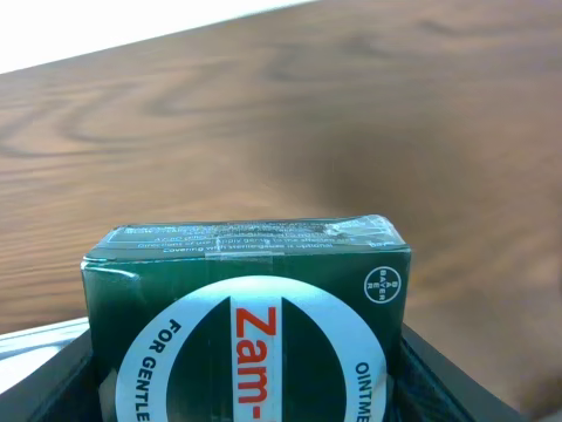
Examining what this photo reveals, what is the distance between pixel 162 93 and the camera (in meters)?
0.409

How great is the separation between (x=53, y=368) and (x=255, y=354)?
0.122 feet

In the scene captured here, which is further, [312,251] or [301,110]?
[301,110]

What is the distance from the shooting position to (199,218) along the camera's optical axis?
359 millimetres

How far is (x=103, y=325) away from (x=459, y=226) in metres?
0.331

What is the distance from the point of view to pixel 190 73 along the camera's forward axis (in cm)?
41.5

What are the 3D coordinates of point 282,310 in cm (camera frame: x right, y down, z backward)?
(0.0, 1.9, -7.3)

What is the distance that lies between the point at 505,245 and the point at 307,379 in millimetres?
314

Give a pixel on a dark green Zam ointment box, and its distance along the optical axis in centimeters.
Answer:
[247,317], 7.2 centimeters

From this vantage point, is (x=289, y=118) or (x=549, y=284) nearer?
(x=549, y=284)

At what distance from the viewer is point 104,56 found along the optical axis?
1.413 feet

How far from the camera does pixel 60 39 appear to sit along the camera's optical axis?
401mm

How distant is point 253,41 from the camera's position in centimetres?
42.2

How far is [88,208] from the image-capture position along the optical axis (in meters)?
0.372

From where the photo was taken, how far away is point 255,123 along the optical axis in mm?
389

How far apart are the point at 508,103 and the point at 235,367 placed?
0.404 metres

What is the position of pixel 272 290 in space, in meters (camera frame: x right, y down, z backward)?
(-0.002, 0.015, -0.071)
